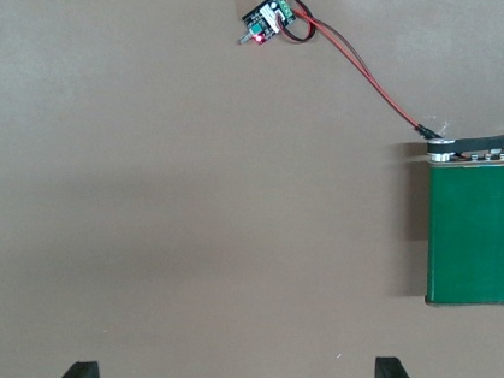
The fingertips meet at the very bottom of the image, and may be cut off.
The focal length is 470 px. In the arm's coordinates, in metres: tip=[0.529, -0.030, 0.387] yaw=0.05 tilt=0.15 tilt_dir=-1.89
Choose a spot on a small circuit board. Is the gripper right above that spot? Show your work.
Small circuit board: at (272, 13)
Going straight down, the gripper lands at: (278, 171)
Error right in the image ≈ -0.003 m
Error up in the image ≈ 0.174 m
Image right, in the arm's axes = (cos(yaw), sin(yaw)) = (cos(0.05), sin(0.05)) = (0.999, 0.050)
Image up, in the arm's axes = (-sin(yaw), cos(yaw)) = (-0.050, 0.999)
Move = error right · image right + error up · image up = -0.003 · (0.999, 0.050) + 0.174 · (-0.050, 0.999) = (-0.012, 0.174) m
New position = tip + move = (0.529, -0.030) + (-0.012, 0.174) = (0.517, 0.144) m
Distance to move = √((-0.012)² + 0.174²) = 0.174 m
Lined up (within 0.02 m)? 0.174 ≥ 0.02, so no
